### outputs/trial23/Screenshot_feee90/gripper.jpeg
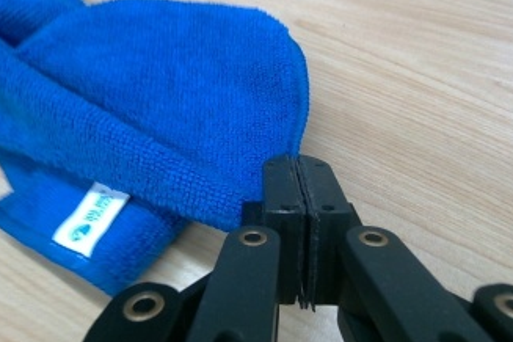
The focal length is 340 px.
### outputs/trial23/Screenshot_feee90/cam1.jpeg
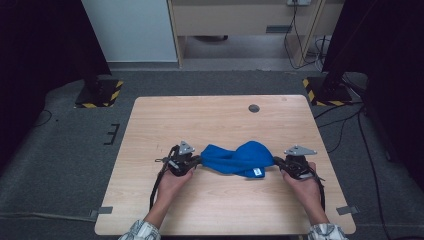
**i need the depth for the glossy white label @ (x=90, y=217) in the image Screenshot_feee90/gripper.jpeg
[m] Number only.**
0.114

